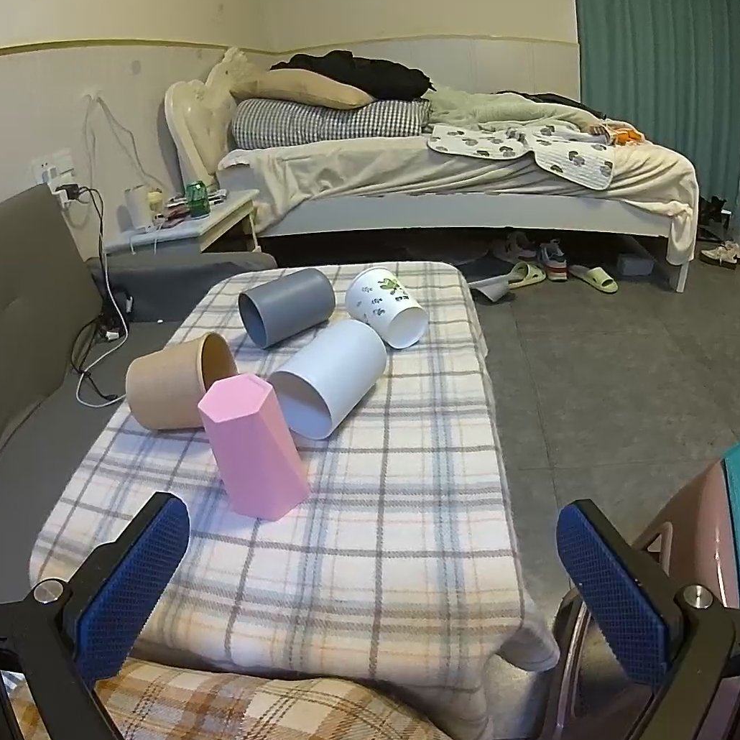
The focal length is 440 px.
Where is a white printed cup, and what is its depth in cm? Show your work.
Location: (376, 298)
Endpoints: (355, 278), (417, 340)
Span in pixels = √((417 - 355)² + (340 - 278)²) = 88 px
Physical span ≈ 10.0 cm
Depth = focal length × physical span / span in pixels = 440 × 10.0 / 88 = 50.0 cm
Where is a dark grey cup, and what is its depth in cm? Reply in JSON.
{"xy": [289, 304], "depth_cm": 49.3}
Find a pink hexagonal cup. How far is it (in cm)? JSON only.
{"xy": [261, 470], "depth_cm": 28.8}
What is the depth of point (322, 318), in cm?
52.9
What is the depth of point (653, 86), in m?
2.238
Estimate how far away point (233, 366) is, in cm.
42.8
